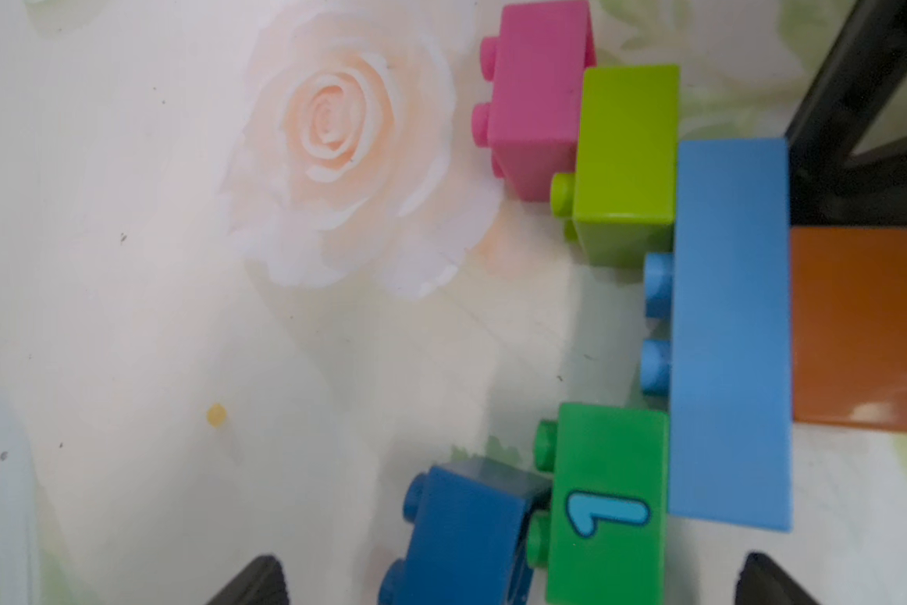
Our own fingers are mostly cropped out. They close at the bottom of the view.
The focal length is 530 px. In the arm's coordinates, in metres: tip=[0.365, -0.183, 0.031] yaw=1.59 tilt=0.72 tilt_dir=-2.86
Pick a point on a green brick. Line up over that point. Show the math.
Green brick: pixel (602, 450)
Spot straight below the gripper: (517, 587)
Offset right in the image: about 0.016 m
Offset up in the image: about 0.023 m
Image right, in the arm's axes = (cos(yaw), sin(yaw)) = (cos(1.59), sin(1.59)) = (-0.019, 1.000)
Image up, in the arm's axes = (-sin(yaw), cos(yaw)) = (-1.000, -0.019)
Move = offset right * image right + offset up * image up = 0.016 * (-0.019, 1.000) + 0.023 * (-1.000, -0.019) = (-0.023, 0.016) m
Goal = tip + move = (0.365, -0.183) + (-0.023, 0.016) = (0.342, -0.167) m
Distance to move = sqrt((-0.023)^2 + 0.016^2) = 0.028 m
Already lined up (within 0.02 m)? 0.028 >= 0.02, so no
